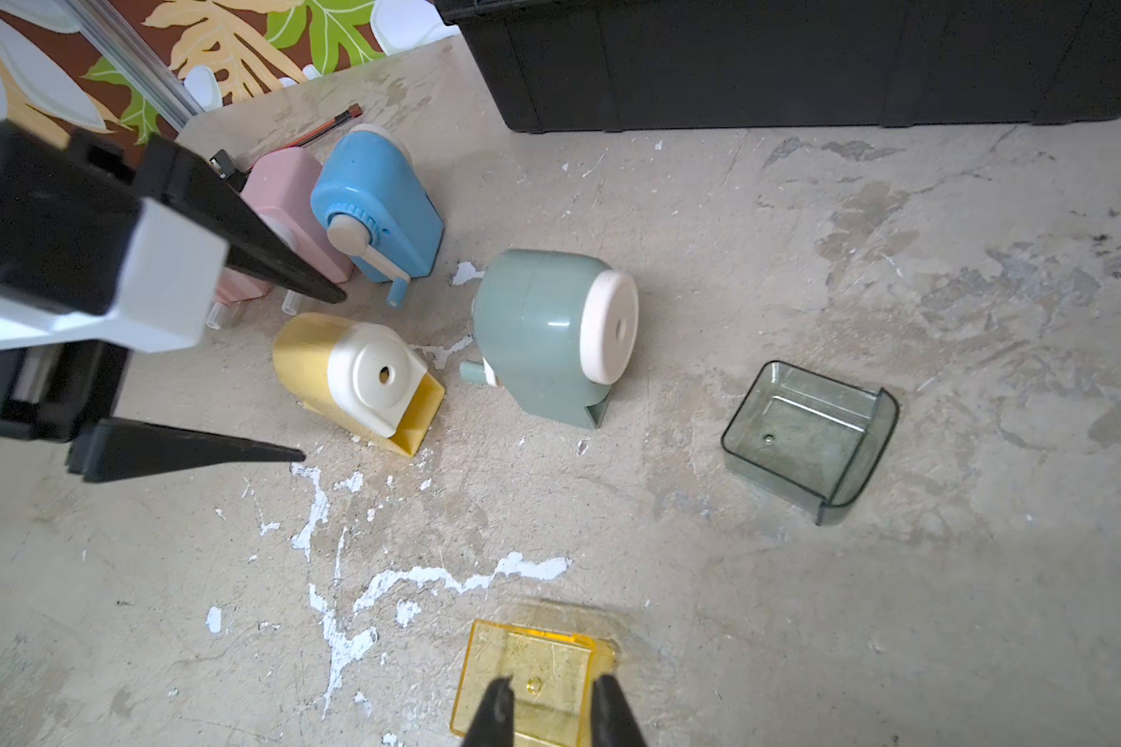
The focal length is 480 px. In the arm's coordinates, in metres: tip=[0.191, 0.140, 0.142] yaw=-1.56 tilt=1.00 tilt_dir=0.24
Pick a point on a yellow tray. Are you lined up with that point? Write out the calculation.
Yellow tray: at (554, 652)
Going straight down, the gripper lands at: (652, 707)
Offset right in the picture ≈ -0.045 m
Offset up in the picture ≈ 0.021 m
Picture right, in the arm's axes = (cos(yaw), sin(yaw)) = (cos(-1.56), sin(-1.56)) = (0.011, -1.000)
Picture up, in the arm's axes = (-sin(yaw), cos(yaw)) = (1.000, 0.011)
Move = offset right * picture right + offset up * picture up = -0.045 * (0.011, -1.000) + 0.021 * (1.000, 0.011) = (0.021, 0.045) m
New position = tip + move = (0.191, 0.140) + (0.021, 0.045) = (0.212, 0.185) m
Length of the move = sqrt(0.021^2 + 0.045^2) = 0.050 m
Lined up (within 0.02 m)? 0.050 >= 0.02, so no
